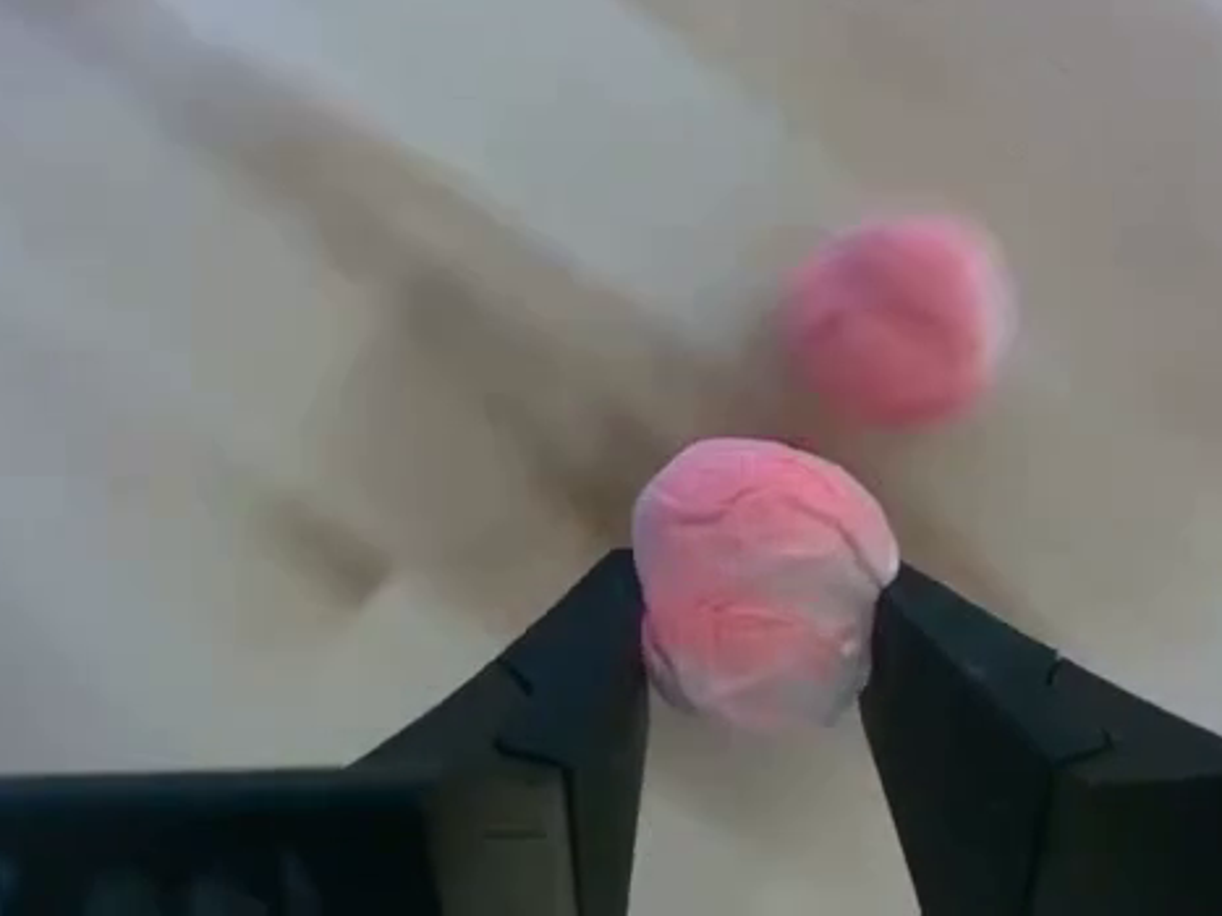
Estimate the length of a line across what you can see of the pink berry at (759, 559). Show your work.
Physical size ≈ 3.3 cm
Endpoints: (714, 717), (792, 448)
Size in the image = √((792 − 714)² + (717 − 448)²) = 280 px
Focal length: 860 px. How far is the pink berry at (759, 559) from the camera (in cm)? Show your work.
Distance from the camera = focal length × physical size ÷ size in the image = 860 × 3.3 ÷ 280 = 10.1 cm
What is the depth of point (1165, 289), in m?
0.114
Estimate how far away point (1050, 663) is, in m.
0.075
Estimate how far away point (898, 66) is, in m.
0.113
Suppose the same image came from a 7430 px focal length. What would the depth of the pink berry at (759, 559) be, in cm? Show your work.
Distance from the camera = focal length × physical size ÷ size in the image = 7430 × 3.3 ÷ 280 = 87.6 cm
